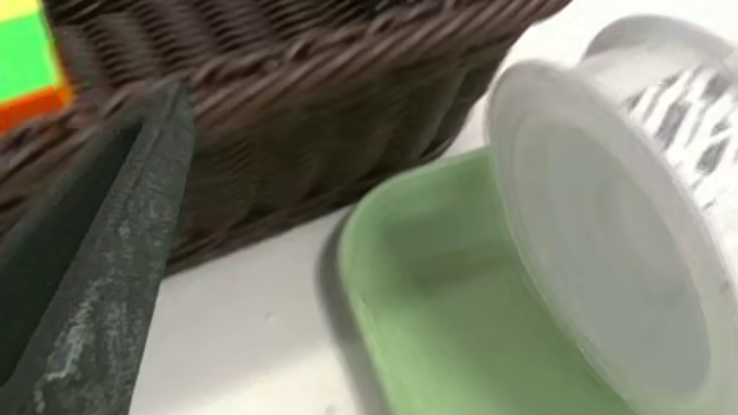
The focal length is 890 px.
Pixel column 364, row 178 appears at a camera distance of 30 centimeters.
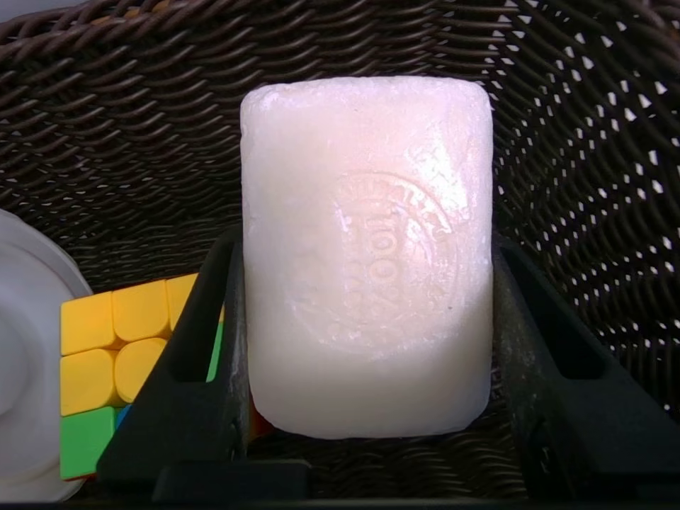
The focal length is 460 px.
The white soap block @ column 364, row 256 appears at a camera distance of 11 centimeters.
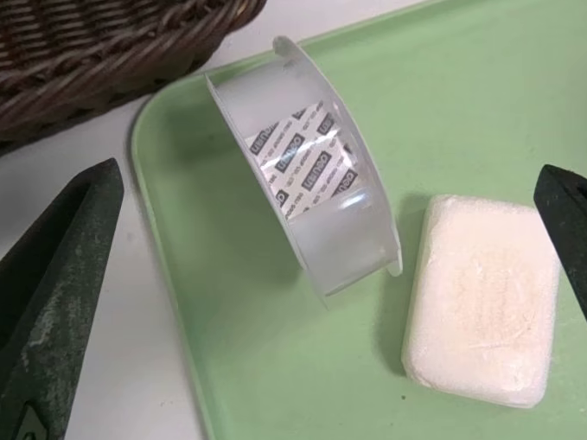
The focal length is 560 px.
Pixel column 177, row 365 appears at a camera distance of 27 centimeters.
